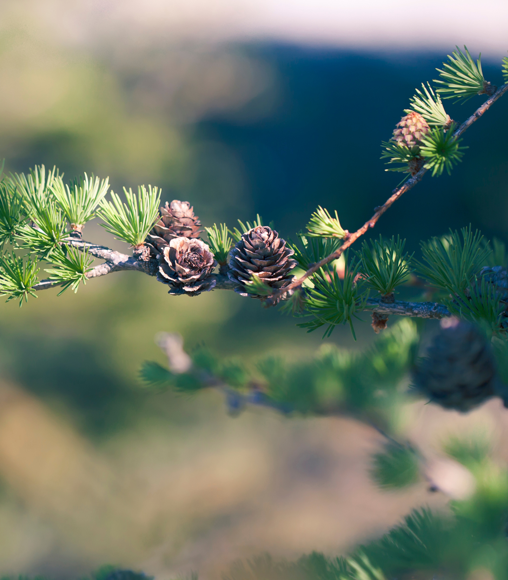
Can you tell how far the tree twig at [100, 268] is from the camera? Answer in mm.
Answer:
Maybe 235 millimeters.
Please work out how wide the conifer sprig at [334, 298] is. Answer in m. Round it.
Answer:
The conifer sprig at [334, 298]: about 0.03 meters.
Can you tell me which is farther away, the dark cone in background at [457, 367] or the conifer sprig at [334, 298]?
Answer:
The conifer sprig is further.
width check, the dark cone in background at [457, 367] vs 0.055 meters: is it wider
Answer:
nope
